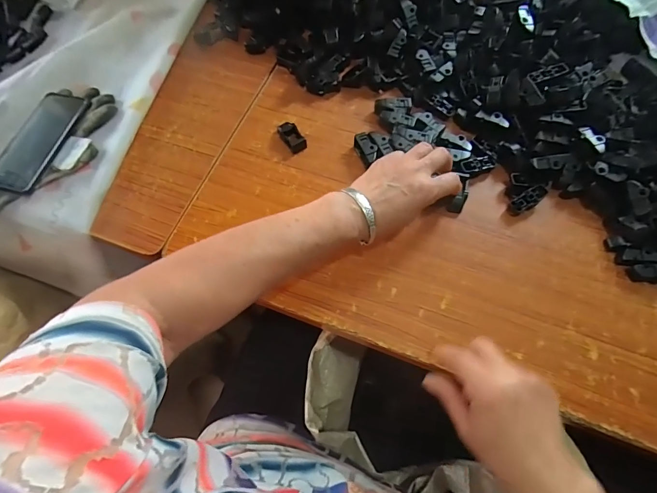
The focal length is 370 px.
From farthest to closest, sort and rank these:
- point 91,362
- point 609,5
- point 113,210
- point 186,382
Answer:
point 186,382
point 609,5
point 113,210
point 91,362

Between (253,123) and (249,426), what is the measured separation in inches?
15.76

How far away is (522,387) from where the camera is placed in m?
0.292

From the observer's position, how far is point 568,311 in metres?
0.401

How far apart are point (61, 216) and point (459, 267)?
498 millimetres

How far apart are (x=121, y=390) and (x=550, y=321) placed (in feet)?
1.337

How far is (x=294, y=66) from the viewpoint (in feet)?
1.798

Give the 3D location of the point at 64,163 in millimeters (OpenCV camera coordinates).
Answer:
(-353, -112, 490)

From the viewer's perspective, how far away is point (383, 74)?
0.533m

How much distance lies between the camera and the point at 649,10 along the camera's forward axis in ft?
1.648

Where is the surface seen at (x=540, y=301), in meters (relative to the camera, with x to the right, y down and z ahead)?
(0.236, 0.062, 0.407)

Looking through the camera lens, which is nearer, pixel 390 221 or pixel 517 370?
pixel 517 370

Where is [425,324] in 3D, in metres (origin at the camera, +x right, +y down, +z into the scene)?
(0.107, 0.086, 0.404)

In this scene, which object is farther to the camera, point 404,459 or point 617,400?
point 404,459

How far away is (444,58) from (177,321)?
19.08 inches

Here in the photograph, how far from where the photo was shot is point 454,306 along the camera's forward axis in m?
0.409

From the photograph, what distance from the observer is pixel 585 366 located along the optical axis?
38.0 centimetres

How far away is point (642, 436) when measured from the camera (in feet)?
1.155

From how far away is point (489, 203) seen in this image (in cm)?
46.4

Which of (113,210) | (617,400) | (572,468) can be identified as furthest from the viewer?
(113,210)

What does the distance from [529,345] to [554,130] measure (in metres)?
0.269

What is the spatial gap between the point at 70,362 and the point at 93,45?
0.564m
